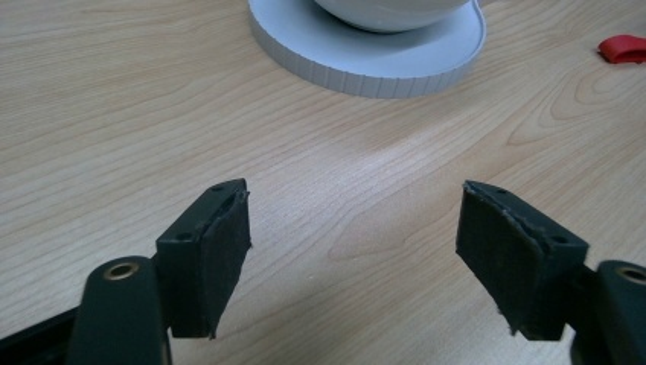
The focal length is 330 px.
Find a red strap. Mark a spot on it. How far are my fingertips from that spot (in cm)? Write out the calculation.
Where the fingertips would meet: pixel (351, 204), depth ≈ 11.4 cm
Red strap: pixel (623, 49), depth ≈ 24.1 cm
Forward = object depth - fingertip depth = 24.1 - 11.4 = 12.7 cm
Right of the fingertips ≈ 21.0 cm
Down from the fingertips ≈ -10.5 cm
Straight-line distance = sqrt(forward^2 + right^2 + down^2) = sqrt(12.7^2 + 21.0^2 + (-10.5)^2) = 26.7 cm
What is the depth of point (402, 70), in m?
0.197
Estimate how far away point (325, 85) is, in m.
0.199
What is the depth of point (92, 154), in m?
0.157
